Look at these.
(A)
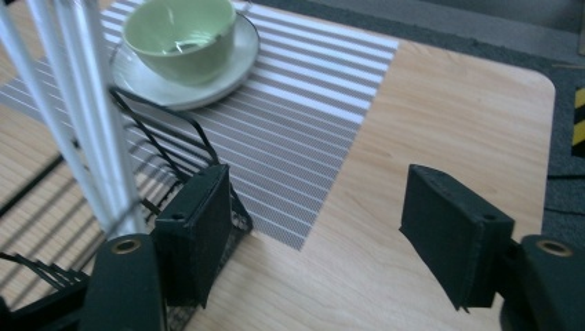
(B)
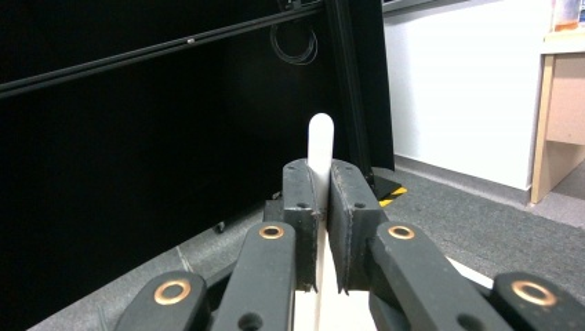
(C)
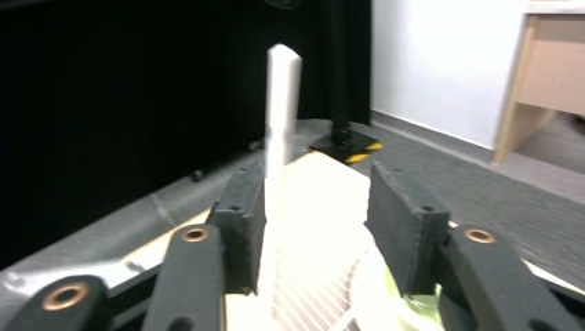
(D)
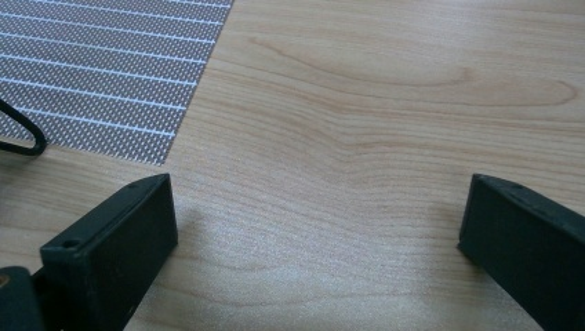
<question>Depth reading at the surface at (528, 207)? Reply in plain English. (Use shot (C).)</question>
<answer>Looks like 119.0 cm.</answer>
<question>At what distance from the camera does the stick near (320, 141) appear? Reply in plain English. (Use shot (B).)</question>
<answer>9.6 cm or so.</answer>
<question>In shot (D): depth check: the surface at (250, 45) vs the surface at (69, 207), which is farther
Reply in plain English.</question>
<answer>The surface at (250, 45) is more distant.</answer>
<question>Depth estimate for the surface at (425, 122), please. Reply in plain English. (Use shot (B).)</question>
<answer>Approximately 163.1 cm.</answer>
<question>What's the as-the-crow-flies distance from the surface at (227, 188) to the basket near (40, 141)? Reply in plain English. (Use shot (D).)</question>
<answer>~7.3 cm</answer>
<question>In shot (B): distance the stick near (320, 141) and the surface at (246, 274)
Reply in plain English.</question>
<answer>Best guess: 5.1 cm.</answer>
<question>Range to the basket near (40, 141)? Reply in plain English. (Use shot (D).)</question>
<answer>The basket near (40, 141) sits about 11.0 cm away.</answer>
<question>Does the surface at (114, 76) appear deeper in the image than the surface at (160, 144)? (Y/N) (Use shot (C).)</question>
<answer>N.</answer>
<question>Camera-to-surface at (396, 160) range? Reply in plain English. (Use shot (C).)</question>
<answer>159.4 cm from the camera.</answer>
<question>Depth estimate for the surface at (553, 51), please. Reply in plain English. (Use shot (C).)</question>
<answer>Estimated at 107.6 cm.</answer>
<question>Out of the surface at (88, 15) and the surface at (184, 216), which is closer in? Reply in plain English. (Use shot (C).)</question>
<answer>Should be the surface at (88, 15).</answer>
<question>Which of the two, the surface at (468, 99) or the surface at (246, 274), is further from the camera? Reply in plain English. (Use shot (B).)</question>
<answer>The surface at (468, 99) is farther.</answer>
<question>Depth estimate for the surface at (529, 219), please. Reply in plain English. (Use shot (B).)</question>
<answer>126.5 cm or so.</answer>
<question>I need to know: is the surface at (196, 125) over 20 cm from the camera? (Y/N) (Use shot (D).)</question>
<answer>N.</answer>
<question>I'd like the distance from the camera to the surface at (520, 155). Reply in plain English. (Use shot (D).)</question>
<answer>That's 11.2 cm.</answer>
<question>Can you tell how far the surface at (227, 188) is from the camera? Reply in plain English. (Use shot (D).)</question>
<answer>About 10.5 cm.</answer>
